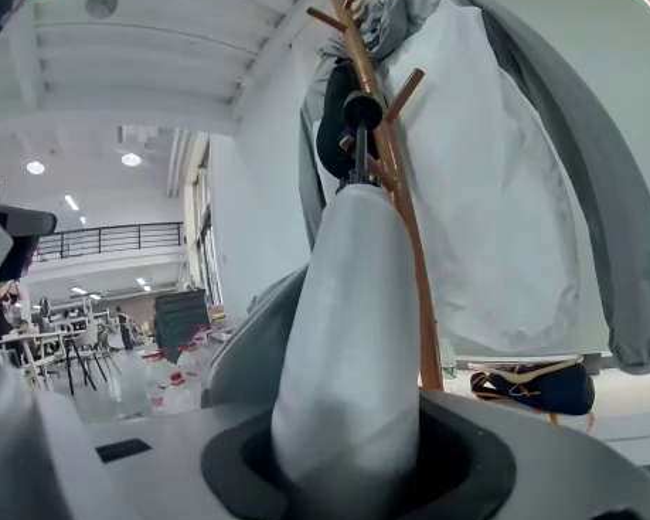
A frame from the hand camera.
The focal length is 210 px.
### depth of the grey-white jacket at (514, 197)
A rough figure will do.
0.16 m

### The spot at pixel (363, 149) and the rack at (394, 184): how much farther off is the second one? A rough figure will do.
0.14 m

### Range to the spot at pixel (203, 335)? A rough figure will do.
1.58 m

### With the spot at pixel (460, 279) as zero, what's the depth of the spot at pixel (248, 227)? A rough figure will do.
1.59 m

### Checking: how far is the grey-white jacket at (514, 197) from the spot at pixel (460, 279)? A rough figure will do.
0.12 m

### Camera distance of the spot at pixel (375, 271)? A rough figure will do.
0.08 m

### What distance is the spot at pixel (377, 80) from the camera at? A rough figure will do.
0.31 m

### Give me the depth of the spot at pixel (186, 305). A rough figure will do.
1.83 m

